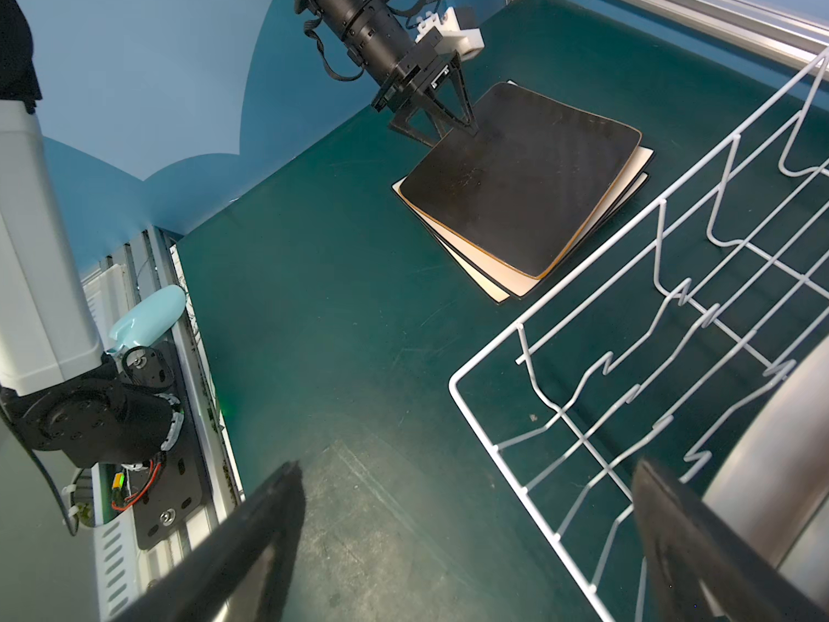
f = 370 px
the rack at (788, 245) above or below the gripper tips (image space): above
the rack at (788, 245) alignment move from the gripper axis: right: 307 millimetres and down: 50 millimetres
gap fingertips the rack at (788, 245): 397 millimetres
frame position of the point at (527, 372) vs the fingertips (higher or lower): higher
